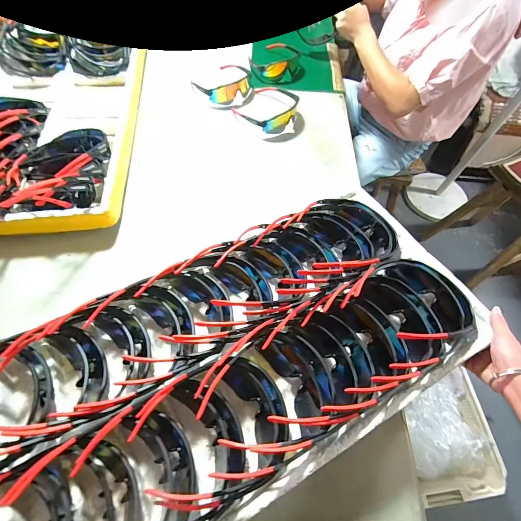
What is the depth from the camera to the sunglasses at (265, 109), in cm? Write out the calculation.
Edges: (231, 110), (299, 98)
Real span parallel to the image plane ≈ 18.5 cm
Span in pixels = √((299 − 231)² + (110 − 98)²) = 69 px
Focal length ≈ 290 px
Distance from the camera = focal length × real span / span in pixels = 290 × 18.5 / 69 = 77.8 cm
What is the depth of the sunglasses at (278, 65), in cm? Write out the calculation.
Edges: (250, 65), (300, 65)
Real span parallel to the image plane ≈ 15.3 cm
Span in pixels = 300 − 250 = 50 px
Distance from the camera = focal length × real span / span in pixels = 290 × 15.3 / 50 = 88.7 cm
